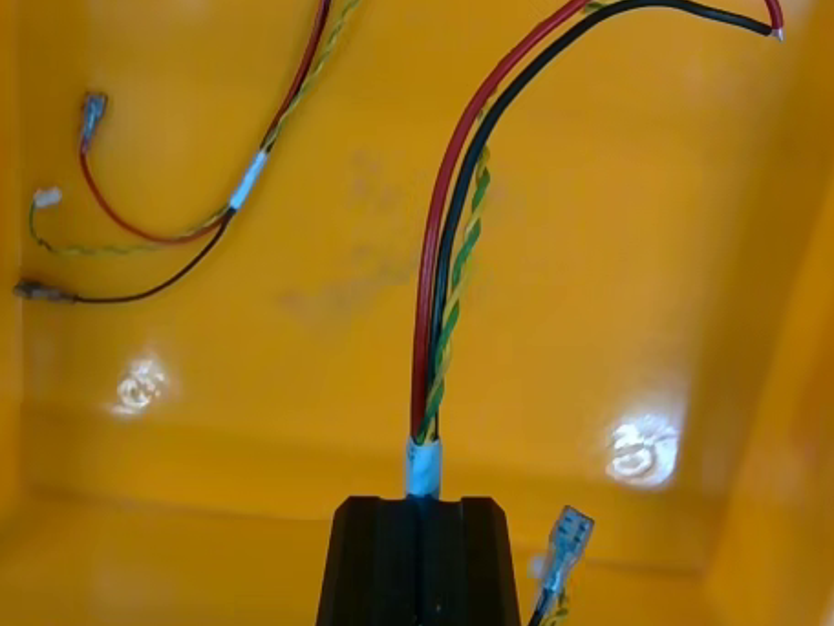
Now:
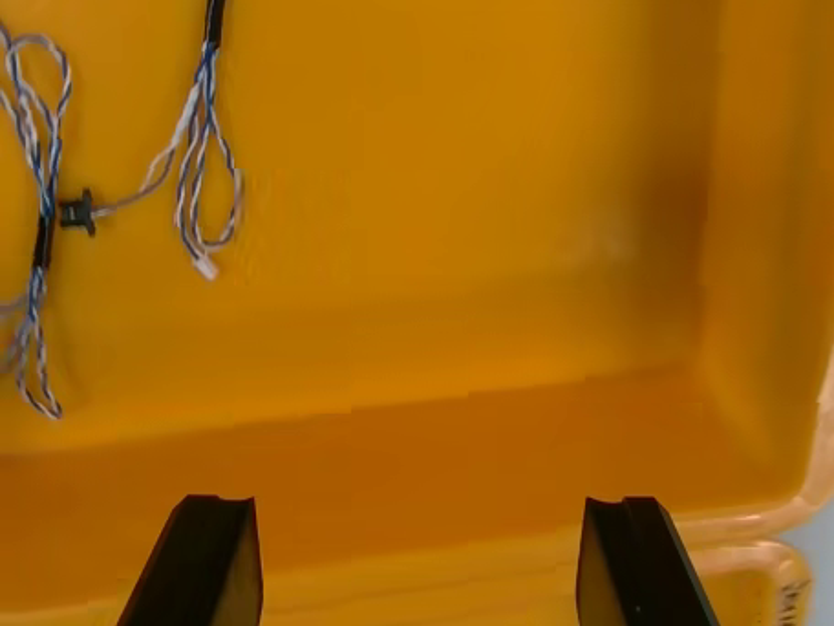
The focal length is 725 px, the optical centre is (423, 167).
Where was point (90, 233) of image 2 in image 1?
out of view
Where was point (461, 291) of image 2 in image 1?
out of view
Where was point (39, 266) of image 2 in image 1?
out of view
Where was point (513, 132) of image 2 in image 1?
out of view
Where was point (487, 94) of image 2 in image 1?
out of view
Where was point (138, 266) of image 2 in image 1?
out of view
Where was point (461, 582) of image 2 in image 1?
out of view
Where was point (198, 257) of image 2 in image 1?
out of view
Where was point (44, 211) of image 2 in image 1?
out of view
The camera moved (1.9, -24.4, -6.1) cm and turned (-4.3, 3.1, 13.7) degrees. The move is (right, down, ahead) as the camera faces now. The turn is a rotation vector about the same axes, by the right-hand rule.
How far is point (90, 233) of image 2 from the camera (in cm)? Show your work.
In image 1: out of view, so can't triangulate
Depth ≈ 23.7 cm
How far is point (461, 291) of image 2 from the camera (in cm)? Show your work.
In image 1: out of view, so can't triangulate
Depth ≈ 26.6 cm
